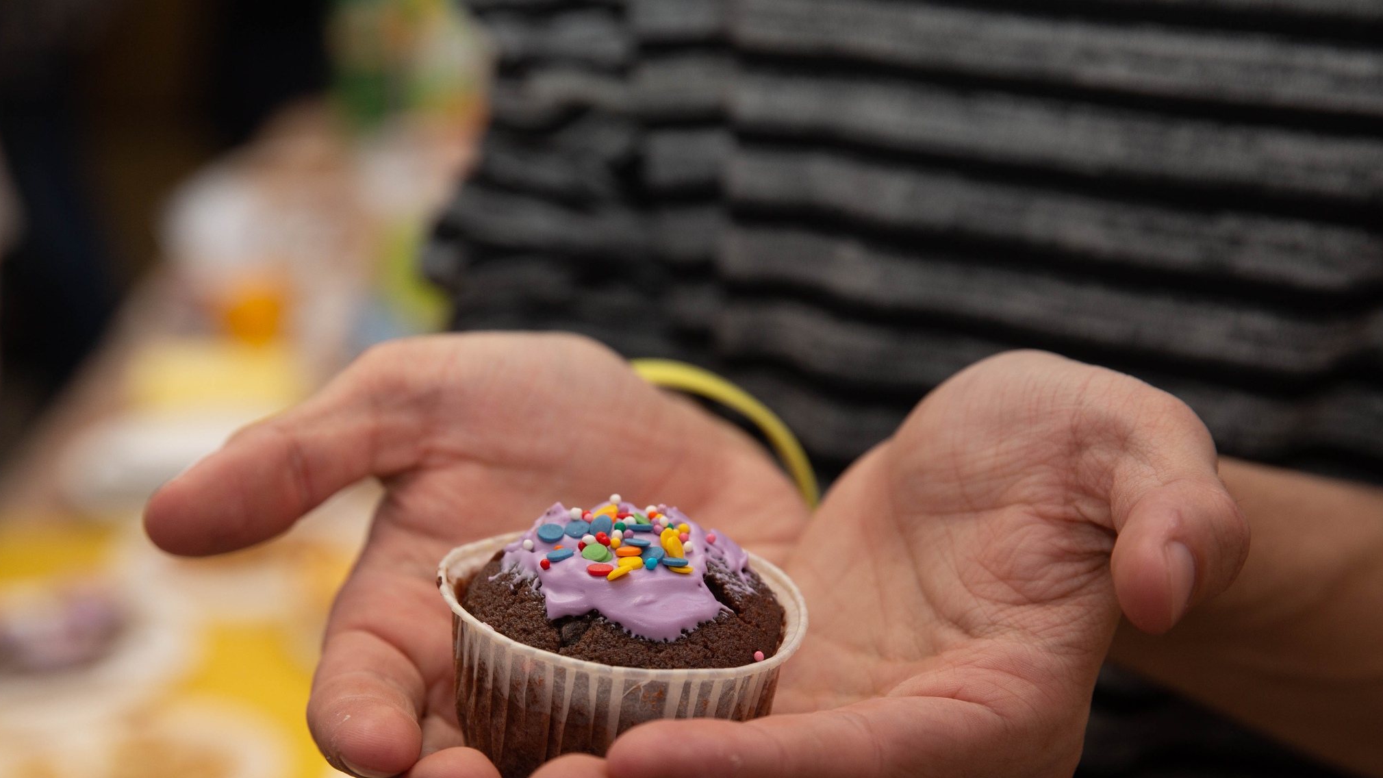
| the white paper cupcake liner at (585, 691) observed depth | 34.8cm |
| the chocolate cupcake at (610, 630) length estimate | 6.9cm |
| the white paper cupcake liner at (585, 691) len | 6.1cm |
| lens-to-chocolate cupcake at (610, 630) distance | 36.3cm |
